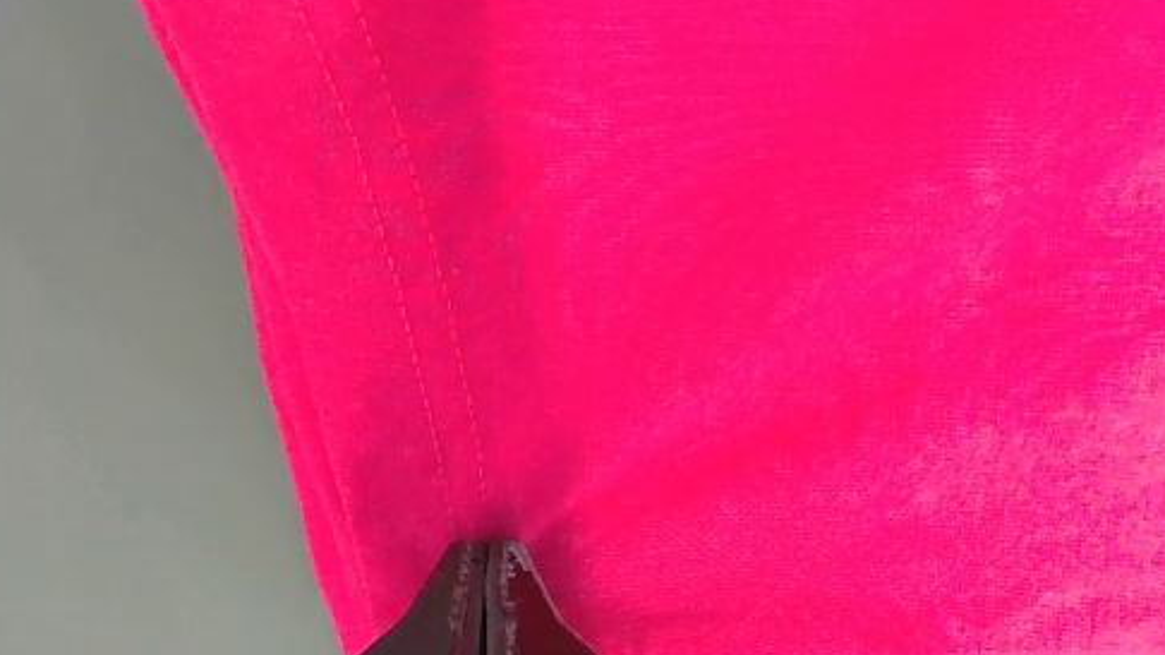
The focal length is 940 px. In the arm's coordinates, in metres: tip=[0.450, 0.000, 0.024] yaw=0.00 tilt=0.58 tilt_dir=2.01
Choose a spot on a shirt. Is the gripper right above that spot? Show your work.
Shirt: pixel (780, 229)
Going straight down, the gripper lands at: (490, 557)
Error right in the image ≈ 0.040 m
Error up in the image ≈ 0.054 m
Image right, in the arm's axes = (cos(yaw), sin(yaw)) = (cos(0.00), sin(0.00)) = (1.000, 0.000)
Image up, in the arm's axes = (-sin(yaw), cos(yaw)) = (0.000, 1.000)
Move = error right * image right + error up * image up = 0.040 * (1.000, 0.000) + 0.054 * (0.000, 1.000) = (0.040, 0.054) m
Target = tip + move = (0.450, 0.000) + (0.040, 0.054) = (0.490, 0.054) m
Length of the move = sqrt(0.040^2 + 0.054^2) = 0.067 m
Lined up (within 0.02 m)? 0.067 >= 0.02, so no
